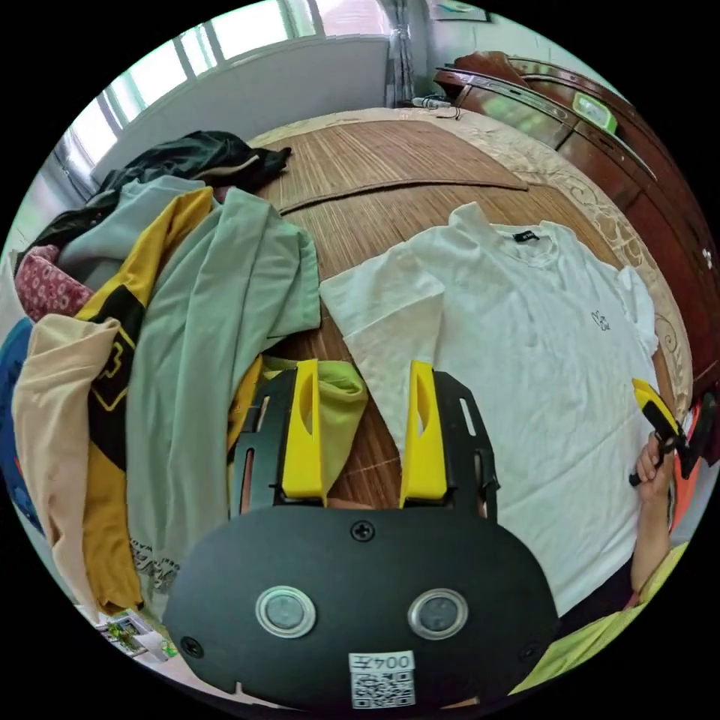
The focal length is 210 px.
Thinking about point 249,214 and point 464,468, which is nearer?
point 464,468

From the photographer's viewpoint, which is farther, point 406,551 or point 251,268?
point 251,268

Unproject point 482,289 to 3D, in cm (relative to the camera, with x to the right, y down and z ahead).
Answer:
(17.9, -11.6, 27.8)

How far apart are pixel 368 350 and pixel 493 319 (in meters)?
0.19

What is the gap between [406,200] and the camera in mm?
347

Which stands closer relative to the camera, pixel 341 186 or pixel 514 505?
pixel 514 505

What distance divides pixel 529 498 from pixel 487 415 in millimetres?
140

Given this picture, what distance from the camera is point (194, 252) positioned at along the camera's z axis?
0.18m

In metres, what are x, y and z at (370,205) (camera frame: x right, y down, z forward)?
(0.012, -0.316, 0.346)

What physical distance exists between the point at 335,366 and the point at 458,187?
50.2 cm

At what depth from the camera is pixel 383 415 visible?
219mm

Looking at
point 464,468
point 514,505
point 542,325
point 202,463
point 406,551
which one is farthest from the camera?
point 542,325

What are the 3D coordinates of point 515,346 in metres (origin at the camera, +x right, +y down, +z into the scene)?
(0.213, -0.029, 0.253)

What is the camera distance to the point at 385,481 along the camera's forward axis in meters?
0.23

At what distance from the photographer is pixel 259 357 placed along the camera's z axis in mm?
217

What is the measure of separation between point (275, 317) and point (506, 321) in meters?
0.32

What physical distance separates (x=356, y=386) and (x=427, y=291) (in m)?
0.17

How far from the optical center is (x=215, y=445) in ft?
0.54

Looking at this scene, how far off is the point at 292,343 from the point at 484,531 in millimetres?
282

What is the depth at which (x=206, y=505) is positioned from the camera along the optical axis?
145mm

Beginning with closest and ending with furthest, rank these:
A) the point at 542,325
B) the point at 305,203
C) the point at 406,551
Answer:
the point at 406,551 → the point at 542,325 → the point at 305,203

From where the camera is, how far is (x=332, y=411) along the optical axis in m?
0.22

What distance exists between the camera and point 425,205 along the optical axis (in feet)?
1.12
